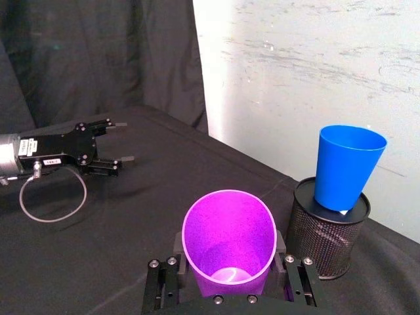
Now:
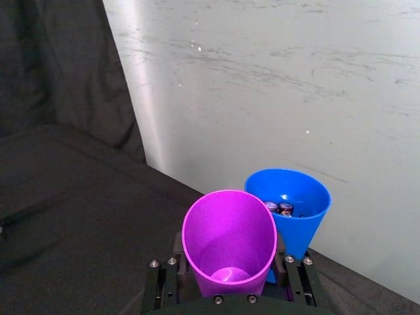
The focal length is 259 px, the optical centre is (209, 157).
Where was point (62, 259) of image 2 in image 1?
[159, 196]
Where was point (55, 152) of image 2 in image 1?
[145, 126]
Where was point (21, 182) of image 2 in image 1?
[122, 144]
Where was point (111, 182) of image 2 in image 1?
[191, 150]
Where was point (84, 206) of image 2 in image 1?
[172, 164]
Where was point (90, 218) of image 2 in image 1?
[177, 173]
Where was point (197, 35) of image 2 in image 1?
[271, 36]
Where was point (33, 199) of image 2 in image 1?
[133, 156]
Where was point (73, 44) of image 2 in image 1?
[165, 41]
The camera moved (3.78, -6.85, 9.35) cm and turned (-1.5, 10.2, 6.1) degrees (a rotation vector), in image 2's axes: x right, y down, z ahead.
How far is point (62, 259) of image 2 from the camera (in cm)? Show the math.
Same point in image 1: (159, 196)
Lens distortion: small
Without the rotation = (159, 196) rotated by (1.5, -10.2, -6.1) degrees = (114, 199)
Parallax in y = 199 - 259 = -60 px
Pixels from centre = 199 - 157 = 42 px
Depth = (focal length * move down - pixels from centre * move ahead) / parallax = (259 * (-6.85) - 42 * 9.35) / (-60) = (-1774.15 - 392.7) / (-60) = -2166.85 / (-60) = 36.1 cm
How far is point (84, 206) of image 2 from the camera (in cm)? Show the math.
Same point in image 1: (172, 164)
Lens distortion: small
Without the rotation = (172, 164) rotated by (1.5, -10.2, -6.1) degrees = (124, 164)
Parallax in y = 164 - 206 = -42 px
Pixels from centre = 164 - 157 = 7 px
Depth = (focal length * move down - pixels from centre * move ahead) / parallax = (259 * (-6.85) - 7 * 9.35) / (-42) = (-1774.15 - 65.45) / (-42) = -1839.6 / (-42) = 43.8 cm
